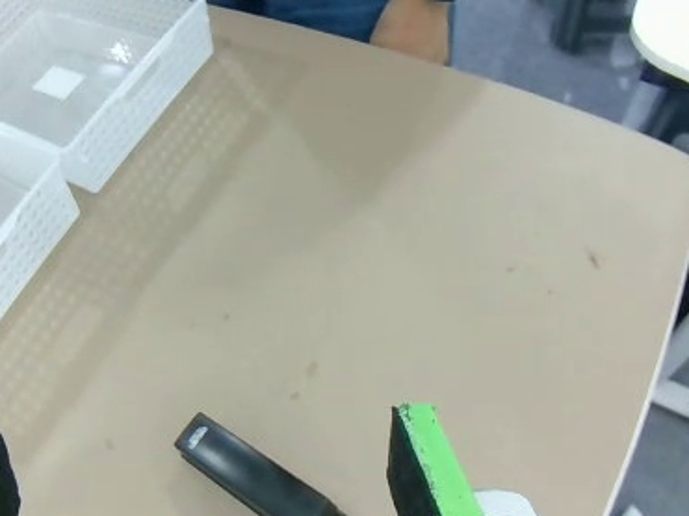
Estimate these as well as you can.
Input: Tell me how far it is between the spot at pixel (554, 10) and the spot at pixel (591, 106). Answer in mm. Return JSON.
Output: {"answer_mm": 406}
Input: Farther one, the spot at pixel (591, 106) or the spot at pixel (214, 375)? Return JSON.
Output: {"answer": "spot at pixel (591, 106)"}
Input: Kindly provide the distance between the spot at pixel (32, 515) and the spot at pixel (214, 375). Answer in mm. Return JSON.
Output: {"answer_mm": 167}
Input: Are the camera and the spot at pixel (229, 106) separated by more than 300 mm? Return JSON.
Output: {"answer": true}
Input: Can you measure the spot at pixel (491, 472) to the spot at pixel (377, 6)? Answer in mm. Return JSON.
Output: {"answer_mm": 525}
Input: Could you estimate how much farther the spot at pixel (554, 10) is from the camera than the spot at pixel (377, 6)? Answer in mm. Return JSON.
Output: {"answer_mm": 1210}
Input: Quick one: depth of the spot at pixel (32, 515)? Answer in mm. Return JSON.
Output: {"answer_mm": 414}
